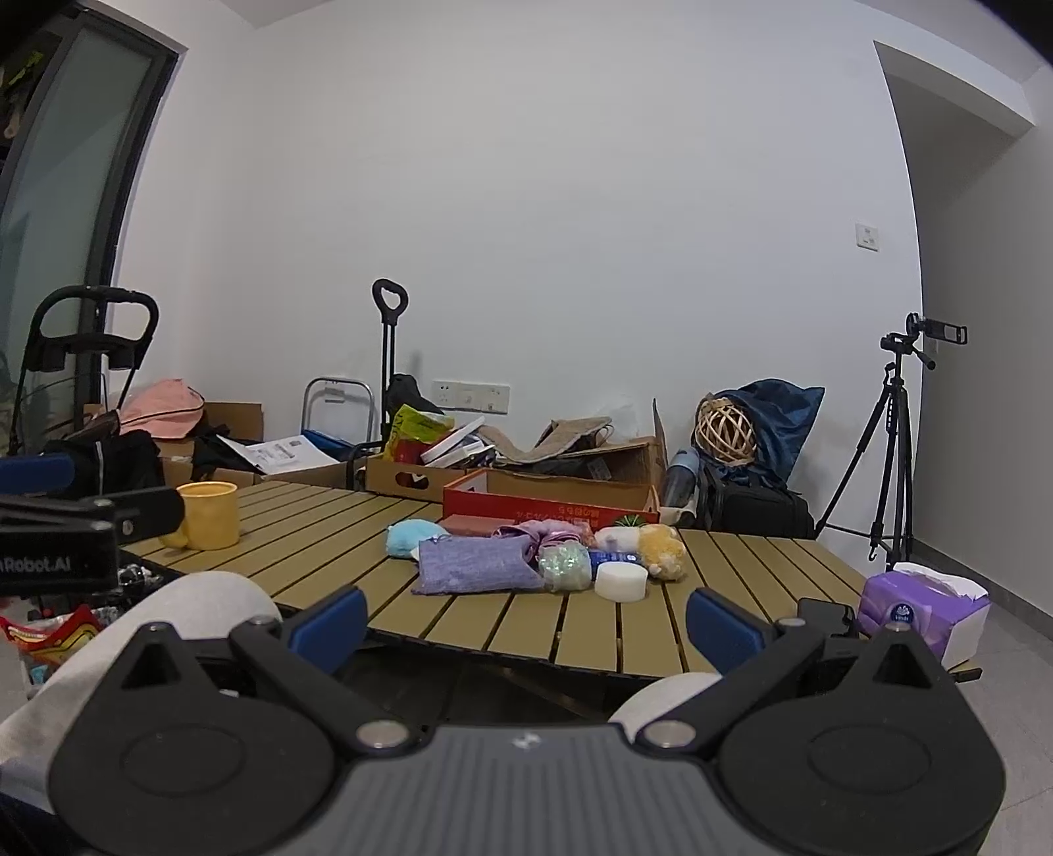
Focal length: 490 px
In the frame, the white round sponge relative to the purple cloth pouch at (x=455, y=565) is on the right.
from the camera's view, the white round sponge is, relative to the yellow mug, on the right.
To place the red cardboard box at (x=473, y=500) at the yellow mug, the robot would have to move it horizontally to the left in the image.
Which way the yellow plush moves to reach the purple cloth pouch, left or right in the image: left.
